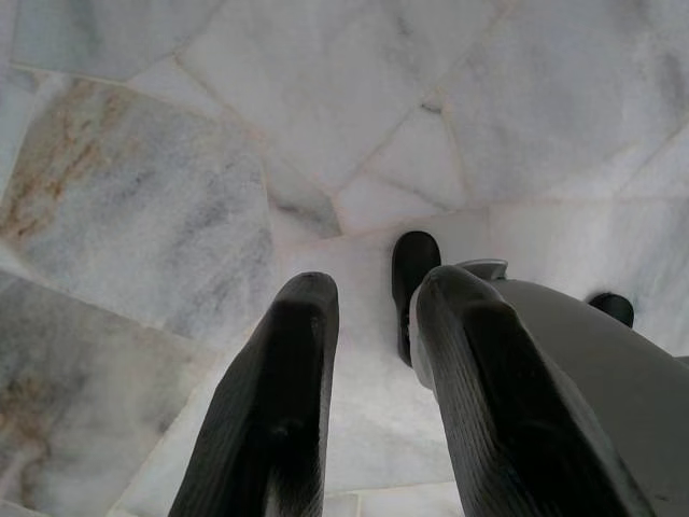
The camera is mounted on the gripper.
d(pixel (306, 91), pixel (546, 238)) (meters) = 0.423
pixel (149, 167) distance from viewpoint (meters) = 0.658
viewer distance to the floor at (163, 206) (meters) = 0.660
